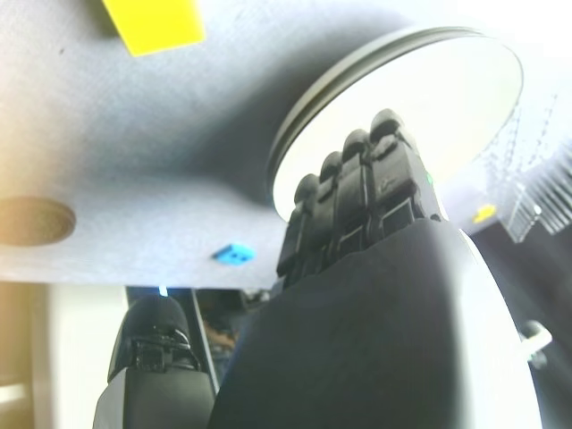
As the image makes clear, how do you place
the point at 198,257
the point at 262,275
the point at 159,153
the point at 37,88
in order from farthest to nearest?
the point at 262,275, the point at 198,257, the point at 159,153, the point at 37,88

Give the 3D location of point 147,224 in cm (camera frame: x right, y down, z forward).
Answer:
(-12.2, -0.3, 22.7)

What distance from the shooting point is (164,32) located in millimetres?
114

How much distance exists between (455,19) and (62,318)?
1.881 ft

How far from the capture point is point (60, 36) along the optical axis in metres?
0.111

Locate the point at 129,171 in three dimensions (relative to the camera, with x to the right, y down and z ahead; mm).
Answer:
(-107, -35, 178)

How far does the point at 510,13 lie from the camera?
18.6 cm

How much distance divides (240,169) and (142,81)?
8.7 centimetres

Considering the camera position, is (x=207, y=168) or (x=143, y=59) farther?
(x=207, y=168)

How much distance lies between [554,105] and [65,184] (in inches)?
17.61

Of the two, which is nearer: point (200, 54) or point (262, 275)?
point (200, 54)

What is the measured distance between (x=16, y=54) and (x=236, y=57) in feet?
0.286

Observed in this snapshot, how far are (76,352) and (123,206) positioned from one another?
35.1 cm

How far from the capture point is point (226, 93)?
0.520 feet

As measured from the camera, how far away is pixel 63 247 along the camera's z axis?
0.693ft

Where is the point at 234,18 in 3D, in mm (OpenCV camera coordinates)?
(-31, -93, 129)

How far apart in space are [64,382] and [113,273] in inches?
10.54

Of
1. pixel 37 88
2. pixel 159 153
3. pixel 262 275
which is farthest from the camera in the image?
pixel 262 275

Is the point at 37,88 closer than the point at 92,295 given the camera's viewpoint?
Yes

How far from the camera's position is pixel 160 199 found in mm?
209

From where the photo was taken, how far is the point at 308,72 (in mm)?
167

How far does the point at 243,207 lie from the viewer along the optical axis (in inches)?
10.17

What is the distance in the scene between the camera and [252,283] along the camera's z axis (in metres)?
0.440
